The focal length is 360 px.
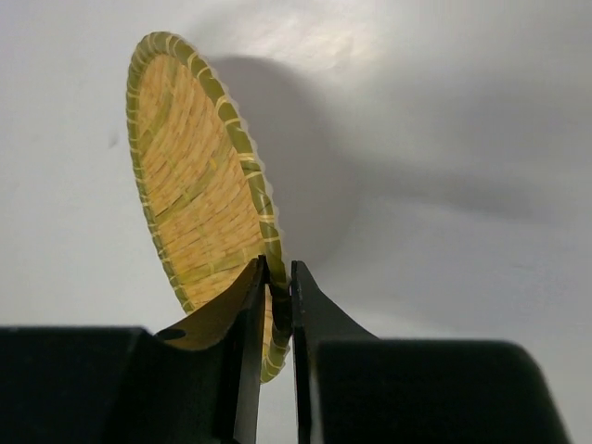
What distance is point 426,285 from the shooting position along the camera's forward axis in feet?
0.792

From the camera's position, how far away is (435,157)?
0.695 feet

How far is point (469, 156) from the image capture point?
20.8 cm

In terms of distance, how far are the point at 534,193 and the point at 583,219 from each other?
3.2 cm

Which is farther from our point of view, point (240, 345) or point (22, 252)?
point (22, 252)

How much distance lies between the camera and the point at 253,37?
209 millimetres

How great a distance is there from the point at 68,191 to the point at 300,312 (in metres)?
0.260

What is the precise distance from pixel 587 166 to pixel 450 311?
0.117 m

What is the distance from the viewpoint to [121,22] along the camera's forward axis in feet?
0.729

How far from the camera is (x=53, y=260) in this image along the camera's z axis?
0.995 feet

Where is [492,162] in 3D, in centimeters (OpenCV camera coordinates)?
(11.2, -3.4, 20.7)

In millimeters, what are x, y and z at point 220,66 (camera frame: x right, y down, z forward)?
(-46, -94, 219)

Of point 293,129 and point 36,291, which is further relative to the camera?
point 36,291

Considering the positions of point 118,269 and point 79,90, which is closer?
point 79,90

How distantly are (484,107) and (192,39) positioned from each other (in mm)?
173

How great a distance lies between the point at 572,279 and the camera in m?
0.220

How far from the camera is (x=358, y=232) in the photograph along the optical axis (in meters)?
0.238

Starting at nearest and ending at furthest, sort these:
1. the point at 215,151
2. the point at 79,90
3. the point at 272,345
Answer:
the point at 272,345 < the point at 215,151 < the point at 79,90

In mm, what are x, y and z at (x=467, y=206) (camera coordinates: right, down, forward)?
(103, -9, 218)

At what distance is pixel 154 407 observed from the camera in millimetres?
42

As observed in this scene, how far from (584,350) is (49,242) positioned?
403 millimetres

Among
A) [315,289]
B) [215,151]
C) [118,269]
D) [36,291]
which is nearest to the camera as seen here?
[315,289]

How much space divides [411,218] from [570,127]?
0.312 feet
